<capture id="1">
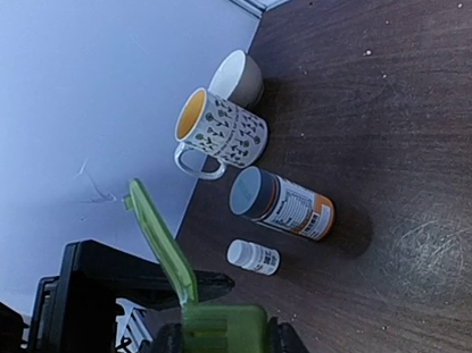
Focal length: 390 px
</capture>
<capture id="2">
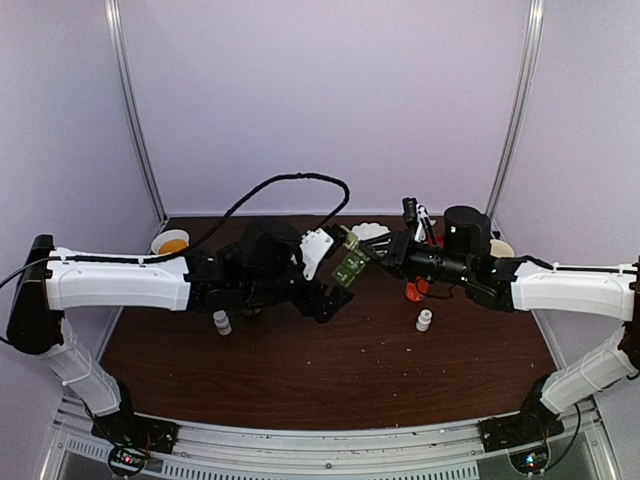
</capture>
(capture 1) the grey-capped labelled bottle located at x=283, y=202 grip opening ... 5.0 centimeters.
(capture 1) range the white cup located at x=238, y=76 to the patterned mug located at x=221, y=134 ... 13.8 centimeters.
